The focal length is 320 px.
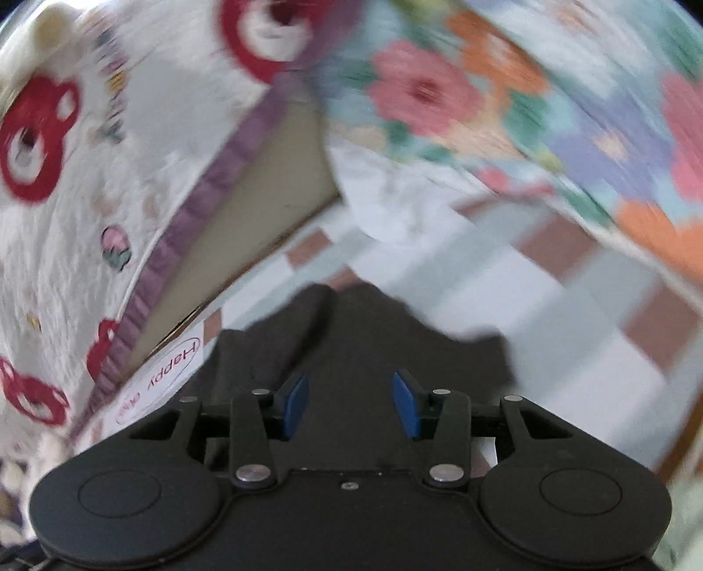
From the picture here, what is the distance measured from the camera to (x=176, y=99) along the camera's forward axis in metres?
0.347

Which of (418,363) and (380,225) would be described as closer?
(418,363)

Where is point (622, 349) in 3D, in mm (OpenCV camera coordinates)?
(192, 32, 175)

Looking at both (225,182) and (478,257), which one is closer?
(478,257)

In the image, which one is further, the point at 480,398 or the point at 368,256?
the point at 368,256

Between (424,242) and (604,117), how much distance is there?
25.1cm

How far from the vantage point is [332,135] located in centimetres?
44.3

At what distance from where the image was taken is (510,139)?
33.9 centimetres

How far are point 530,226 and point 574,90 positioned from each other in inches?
6.51

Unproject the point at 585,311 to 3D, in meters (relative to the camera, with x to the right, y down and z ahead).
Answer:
(0.180, 0.005, 0.210)

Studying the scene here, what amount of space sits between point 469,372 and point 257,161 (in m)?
0.407

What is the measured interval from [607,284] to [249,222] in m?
0.482

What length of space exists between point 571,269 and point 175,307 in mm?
577

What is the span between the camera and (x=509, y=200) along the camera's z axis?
32.1cm

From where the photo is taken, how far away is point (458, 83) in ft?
1.223

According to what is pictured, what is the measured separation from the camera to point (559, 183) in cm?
27.8

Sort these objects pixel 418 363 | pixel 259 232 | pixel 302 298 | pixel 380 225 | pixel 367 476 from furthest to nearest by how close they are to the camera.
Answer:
pixel 259 232 > pixel 380 225 > pixel 302 298 > pixel 418 363 > pixel 367 476

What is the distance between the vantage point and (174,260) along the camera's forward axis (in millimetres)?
468

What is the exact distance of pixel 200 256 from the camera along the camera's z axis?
1.625 feet

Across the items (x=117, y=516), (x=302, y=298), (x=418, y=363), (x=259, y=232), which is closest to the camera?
(x=117, y=516)

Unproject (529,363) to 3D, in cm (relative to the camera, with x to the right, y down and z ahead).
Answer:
(12.9, 4.3, 21.4)

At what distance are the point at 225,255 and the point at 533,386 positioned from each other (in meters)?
0.477

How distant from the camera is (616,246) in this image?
21.9 cm
